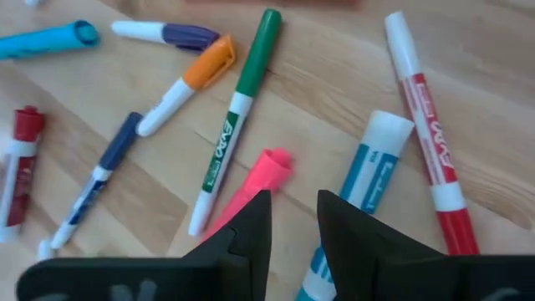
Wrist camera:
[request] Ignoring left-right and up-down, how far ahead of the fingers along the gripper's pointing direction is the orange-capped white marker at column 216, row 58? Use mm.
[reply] 69 mm
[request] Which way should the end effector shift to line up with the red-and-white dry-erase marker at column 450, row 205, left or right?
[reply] Right
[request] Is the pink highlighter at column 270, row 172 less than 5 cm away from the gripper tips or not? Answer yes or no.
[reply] Yes
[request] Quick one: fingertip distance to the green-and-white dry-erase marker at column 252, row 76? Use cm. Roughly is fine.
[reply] 7 cm
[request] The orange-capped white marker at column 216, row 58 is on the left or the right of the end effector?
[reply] Left
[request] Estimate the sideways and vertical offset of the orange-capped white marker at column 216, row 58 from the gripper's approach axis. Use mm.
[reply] 40 mm to the left, 51 mm up
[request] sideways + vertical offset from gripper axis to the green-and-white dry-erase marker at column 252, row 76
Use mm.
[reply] 19 mm to the left, 42 mm up
